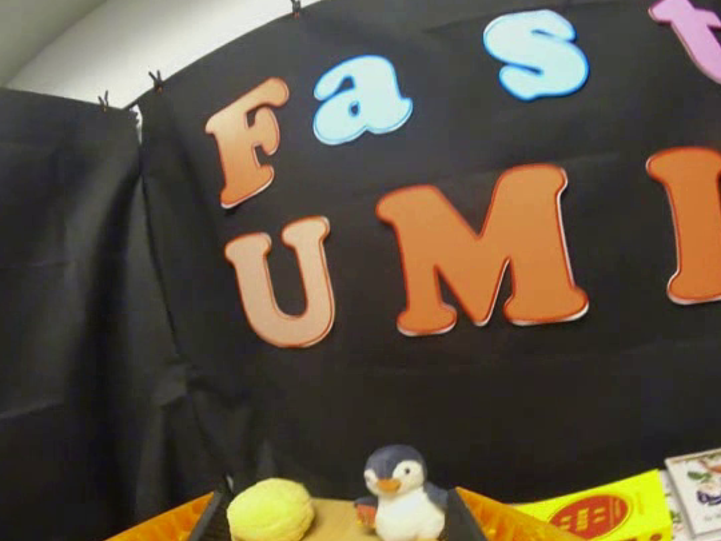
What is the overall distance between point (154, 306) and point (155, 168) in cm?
54.0

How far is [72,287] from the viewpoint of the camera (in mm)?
1024

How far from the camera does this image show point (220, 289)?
46.15 inches

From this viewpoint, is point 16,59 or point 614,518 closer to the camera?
point 614,518

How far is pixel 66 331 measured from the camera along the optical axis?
95.7cm

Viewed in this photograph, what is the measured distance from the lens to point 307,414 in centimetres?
100.6

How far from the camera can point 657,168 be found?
64.3 centimetres

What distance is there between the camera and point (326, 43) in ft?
3.310

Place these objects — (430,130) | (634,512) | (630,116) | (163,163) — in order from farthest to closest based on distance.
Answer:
(163,163), (430,130), (630,116), (634,512)

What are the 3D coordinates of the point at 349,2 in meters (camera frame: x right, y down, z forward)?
(-0.016, -0.846, 0.981)

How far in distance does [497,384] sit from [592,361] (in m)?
0.190

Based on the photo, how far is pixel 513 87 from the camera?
2.543 feet

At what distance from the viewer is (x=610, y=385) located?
0.674m

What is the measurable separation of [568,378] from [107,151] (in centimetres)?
153.6

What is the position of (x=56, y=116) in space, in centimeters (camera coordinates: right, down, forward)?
(-98.8, -62.9, 112.2)

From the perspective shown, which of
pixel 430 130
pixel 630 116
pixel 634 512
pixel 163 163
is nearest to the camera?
pixel 634 512

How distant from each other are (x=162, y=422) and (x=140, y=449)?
115 mm

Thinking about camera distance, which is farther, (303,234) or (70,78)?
(70,78)

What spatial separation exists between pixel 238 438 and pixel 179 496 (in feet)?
0.910

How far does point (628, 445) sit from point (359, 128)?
93.1 centimetres

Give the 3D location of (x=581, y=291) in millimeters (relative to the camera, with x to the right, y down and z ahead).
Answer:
(394, 34, 713)

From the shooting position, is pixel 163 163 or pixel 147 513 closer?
pixel 147 513

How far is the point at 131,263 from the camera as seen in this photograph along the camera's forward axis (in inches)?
47.08
